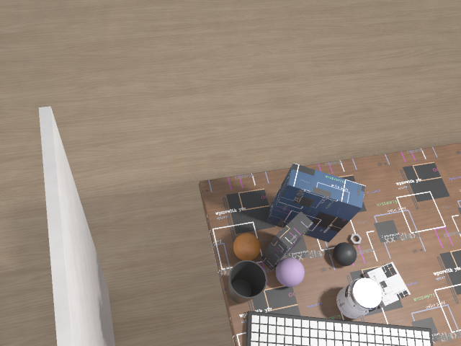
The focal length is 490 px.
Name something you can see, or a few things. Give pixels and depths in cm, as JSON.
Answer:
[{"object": "ball", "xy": [344, 254], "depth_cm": 115.0}, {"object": "box", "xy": [286, 240], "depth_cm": 102.1}]

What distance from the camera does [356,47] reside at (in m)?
2.824

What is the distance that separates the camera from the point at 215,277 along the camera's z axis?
2091mm

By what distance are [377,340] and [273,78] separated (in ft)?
5.790

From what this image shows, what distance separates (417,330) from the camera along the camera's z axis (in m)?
1.132

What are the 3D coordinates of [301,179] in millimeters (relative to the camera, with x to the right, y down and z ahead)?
(150, 14, 1034)

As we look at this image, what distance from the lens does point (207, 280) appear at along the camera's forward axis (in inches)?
81.83

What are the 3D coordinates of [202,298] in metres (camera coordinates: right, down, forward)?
(-0.119, 0.521, 2.042)

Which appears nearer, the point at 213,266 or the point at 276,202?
the point at 276,202

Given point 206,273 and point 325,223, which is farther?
point 206,273

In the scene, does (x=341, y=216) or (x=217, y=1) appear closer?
(x=341, y=216)

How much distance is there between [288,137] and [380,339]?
147.5 centimetres

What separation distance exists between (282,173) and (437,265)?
45.1 cm

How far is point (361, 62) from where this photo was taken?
2.776 m

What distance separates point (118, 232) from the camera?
2119 mm

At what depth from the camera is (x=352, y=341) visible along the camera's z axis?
109.9 centimetres

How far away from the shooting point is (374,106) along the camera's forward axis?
2.643 m

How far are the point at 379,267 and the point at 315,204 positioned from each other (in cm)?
25.9
